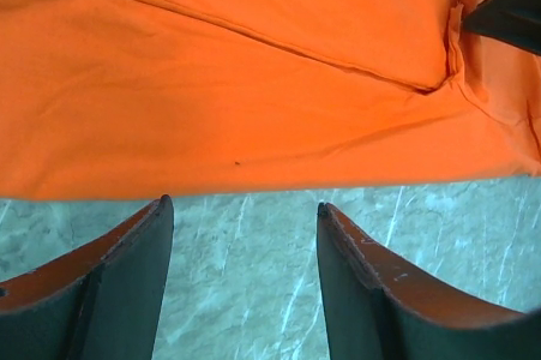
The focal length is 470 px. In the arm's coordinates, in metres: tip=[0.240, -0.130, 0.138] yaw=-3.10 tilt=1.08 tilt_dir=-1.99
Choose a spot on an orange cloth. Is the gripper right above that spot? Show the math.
Orange cloth: pixel (142, 31)
Spot straight below the gripper: (101, 192)
Offset right in the image ≈ 0.019 m
Offset up in the image ≈ 0.086 m
Image right, in the arm's axes = (cos(yaw), sin(yaw)) = (cos(-3.10), sin(-3.10)) = (-0.999, -0.042)
Image up, in the arm's axes = (-sin(yaw), cos(yaw)) = (0.042, -0.999)
Move = offset right · image right + offset up · image up = 0.019 · (-0.999, -0.042) + 0.086 · (0.042, -0.999) = (-0.015, -0.087) m
Target = tip + move = (0.240, -0.130) + (-0.015, -0.087) = (0.225, -0.217) m
Length of the move = √((-0.015)² + (-0.087)²) = 0.088 m
Lined up (within 0.02 m)? 0.088 ≥ 0.02, so no
